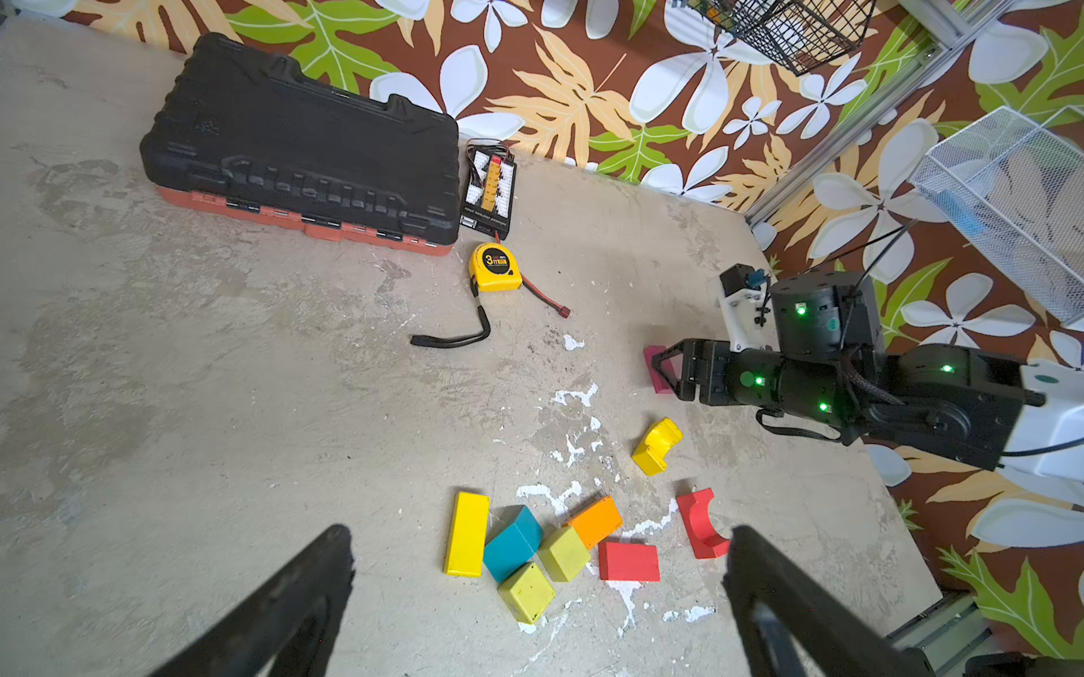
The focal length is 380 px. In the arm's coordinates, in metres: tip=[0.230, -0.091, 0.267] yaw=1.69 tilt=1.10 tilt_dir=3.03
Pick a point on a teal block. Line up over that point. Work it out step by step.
Teal block: pixel (514, 546)
Where the gripper would land: (396, 589)
Offset right in the image: about 0.086 m
Offset up in the image: about 0.028 m
Image right, in the arm's axes = (cos(yaw), sin(yaw)) = (cos(1.69), sin(1.69)) = (-0.119, 0.993)
Image up, in the arm's axes = (-sin(yaw), cos(yaw)) = (-0.993, -0.119)
Move = offset right * image right + offset up * image up = 0.086 * (-0.119, 0.993) + 0.028 * (-0.993, -0.119) = (-0.038, 0.082) m
New position = tip + move = (0.230, -0.091) + (-0.038, 0.082) = (0.192, -0.009) m
Length of the move = sqrt((-0.038)^2 + 0.082^2) = 0.090 m
Lined up before the move (within 0.02 m)? 0.090 >= 0.02, so no
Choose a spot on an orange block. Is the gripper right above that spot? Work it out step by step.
Orange block: pixel (596, 523)
Where the gripper would land: (396, 589)
Offset right in the image: about 0.172 m
Offset up in the image: about 0.051 m
Image right, in the arm's axes = (cos(yaw), sin(yaw)) = (cos(1.69), sin(1.69)) = (-0.119, 0.993)
Image up, in the arm's axes = (-sin(yaw), cos(yaw)) = (-0.993, -0.119)
Move = offset right * image right + offset up * image up = 0.172 * (-0.119, 0.993) + 0.051 * (-0.993, -0.119) = (-0.071, 0.165) m
New position = tip + move = (0.230, -0.091) + (-0.071, 0.165) = (0.159, 0.074) m
Length of the move = sqrt((-0.071)^2 + 0.165^2) = 0.180 m
Lined up (within 0.02 m)? 0.180 >= 0.02, so no
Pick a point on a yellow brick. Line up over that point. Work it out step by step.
Yellow brick: pixel (472, 506)
Where the gripper would land: (396, 589)
Offset right in the image: about 0.049 m
Offset up in the image: about 0.057 m
Image right, in the arm's axes = (cos(yaw), sin(yaw)) = (cos(1.69), sin(1.69)) = (-0.119, 0.993)
Image up, in the arm's axes = (-sin(yaw), cos(yaw)) = (-0.993, -0.119)
Move = offset right * image right + offset up * image up = 0.049 * (-0.119, 0.993) + 0.057 * (-0.993, -0.119) = (-0.062, 0.042) m
New position = tip + move = (0.230, -0.091) + (-0.062, 0.042) = (0.168, -0.049) m
Length of the move = sqrt((-0.062)^2 + 0.042^2) = 0.075 m
Lined up before the move (within 0.02 m)? 0.075 >= 0.02, so no
